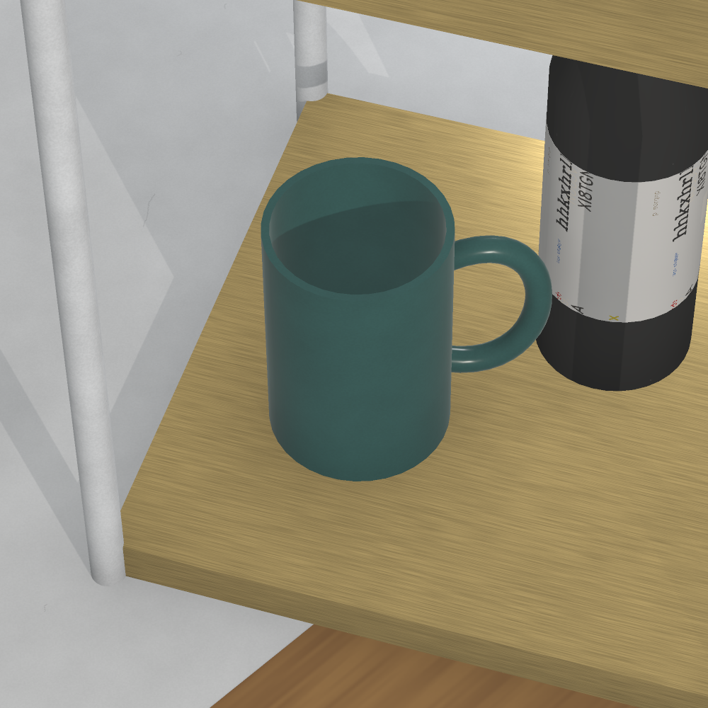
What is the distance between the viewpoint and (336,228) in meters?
1.132

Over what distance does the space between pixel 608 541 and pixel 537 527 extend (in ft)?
0.087

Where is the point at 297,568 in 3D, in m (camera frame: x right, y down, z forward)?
(-0.020, 0.077, 1.118)

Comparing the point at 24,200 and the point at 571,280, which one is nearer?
the point at 571,280

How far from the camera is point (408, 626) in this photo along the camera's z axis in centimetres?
110.6

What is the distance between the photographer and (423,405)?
3.688 feet

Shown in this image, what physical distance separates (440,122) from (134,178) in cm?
12.7

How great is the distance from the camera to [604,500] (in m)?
1.137

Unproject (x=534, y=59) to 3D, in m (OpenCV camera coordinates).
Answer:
(0.076, -0.124, 1.309)

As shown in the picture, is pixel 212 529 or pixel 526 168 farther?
pixel 526 168

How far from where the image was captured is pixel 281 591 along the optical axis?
1114 mm

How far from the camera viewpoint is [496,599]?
3.638 feet

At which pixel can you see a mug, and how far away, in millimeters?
[379, 347], 1086 millimeters

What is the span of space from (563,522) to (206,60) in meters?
0.292

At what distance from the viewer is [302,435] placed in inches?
44.63

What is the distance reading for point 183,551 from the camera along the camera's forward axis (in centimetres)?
112.4

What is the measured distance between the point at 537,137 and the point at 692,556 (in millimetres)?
232
